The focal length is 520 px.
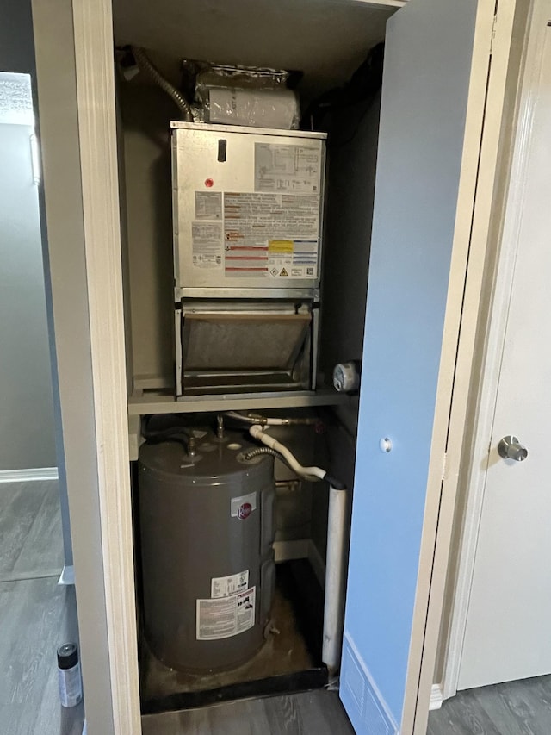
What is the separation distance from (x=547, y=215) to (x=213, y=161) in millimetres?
946

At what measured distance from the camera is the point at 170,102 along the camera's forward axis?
188 cm

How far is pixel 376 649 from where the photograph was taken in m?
1.40

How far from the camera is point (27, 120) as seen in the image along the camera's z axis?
2.83 metres

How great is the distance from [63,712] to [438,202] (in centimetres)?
184

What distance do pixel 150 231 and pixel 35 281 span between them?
52.8 inches

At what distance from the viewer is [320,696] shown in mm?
1709

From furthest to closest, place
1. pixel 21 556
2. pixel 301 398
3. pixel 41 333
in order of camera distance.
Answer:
1. pixel 41 333
2. pixel 21 556
3. pixel 301 398

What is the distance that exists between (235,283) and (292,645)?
132 centimetres

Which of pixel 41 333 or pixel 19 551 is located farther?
pixel 41 333

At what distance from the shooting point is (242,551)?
1709 millimetres

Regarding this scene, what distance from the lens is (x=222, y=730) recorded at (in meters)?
1.58

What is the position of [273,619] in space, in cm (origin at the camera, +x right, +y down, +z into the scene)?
(-1, 99, 202)

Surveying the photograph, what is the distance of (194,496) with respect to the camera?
5.29ft

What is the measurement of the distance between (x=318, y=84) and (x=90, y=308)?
1210 millimetres

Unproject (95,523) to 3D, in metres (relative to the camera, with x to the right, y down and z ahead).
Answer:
(-0.45, 0.39, 1.30)

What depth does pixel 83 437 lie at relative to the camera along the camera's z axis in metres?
1.25

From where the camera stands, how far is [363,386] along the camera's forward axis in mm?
1460

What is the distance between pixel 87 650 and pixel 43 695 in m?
0.51

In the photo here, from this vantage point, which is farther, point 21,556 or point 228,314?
point 21,556

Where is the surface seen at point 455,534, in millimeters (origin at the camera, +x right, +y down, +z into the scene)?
(545, 505, 1558)

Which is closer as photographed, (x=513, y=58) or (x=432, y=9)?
(x=432, y=9)

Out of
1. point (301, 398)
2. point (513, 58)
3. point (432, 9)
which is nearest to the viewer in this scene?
point (432, 9)
